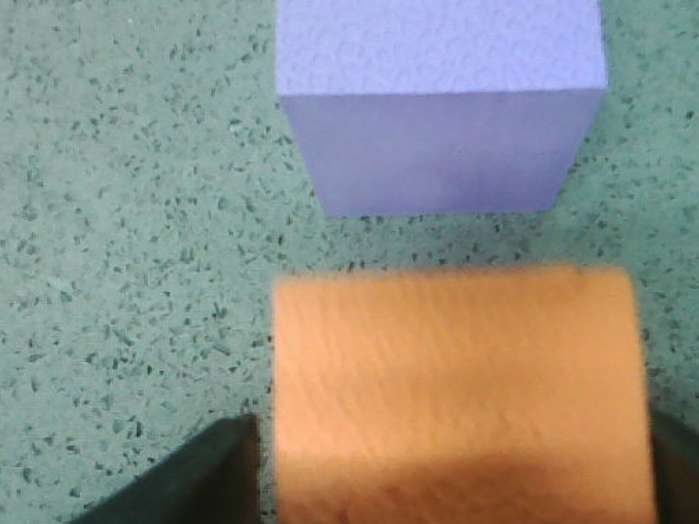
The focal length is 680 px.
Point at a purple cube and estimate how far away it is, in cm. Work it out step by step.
Pixel: (426, 104)
Opposite edges: (283, 107), (597, 107)
Size in pixels = 597 - 283 = 314 px
Real size ≈ 5.9 cm
Depth = focal length × real size / size in pixels = 680 × 5.9 / 314 = 12.8 cm
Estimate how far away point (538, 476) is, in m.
0.104
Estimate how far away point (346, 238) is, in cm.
17.9
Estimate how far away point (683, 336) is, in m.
0.173
